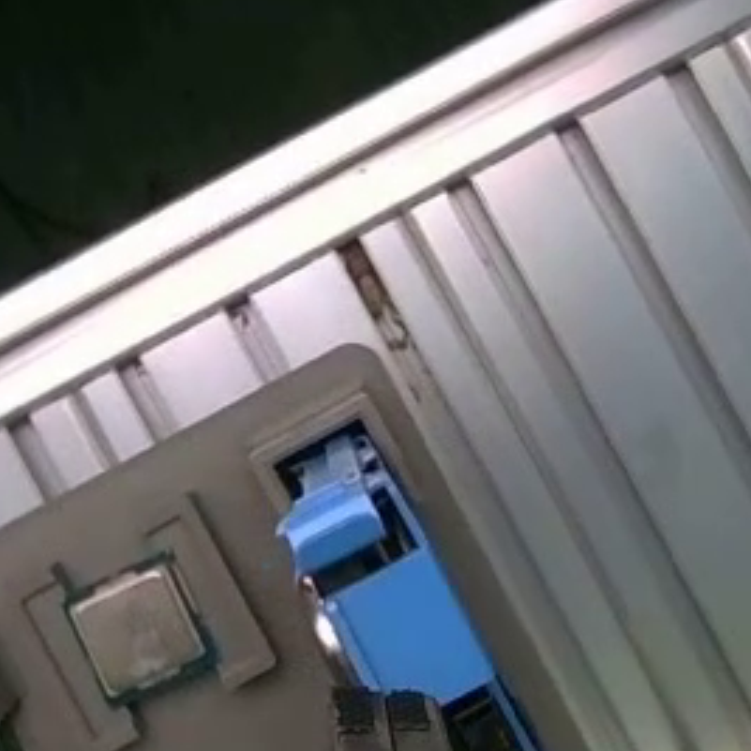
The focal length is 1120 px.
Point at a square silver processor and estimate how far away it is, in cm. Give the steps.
Location: (133, 623)
Edges: (114, 581), (162, 685)
Apparent size = √((162 - 114)² + (685 - 581)²) = 115 px
True size ≈ 3.5 cm
Depth = focal length · true size / apparent size = 1120 · 3.5 / 115 = 34.1 cm
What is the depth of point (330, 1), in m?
1.204
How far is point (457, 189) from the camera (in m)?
0.361
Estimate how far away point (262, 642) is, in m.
0.336
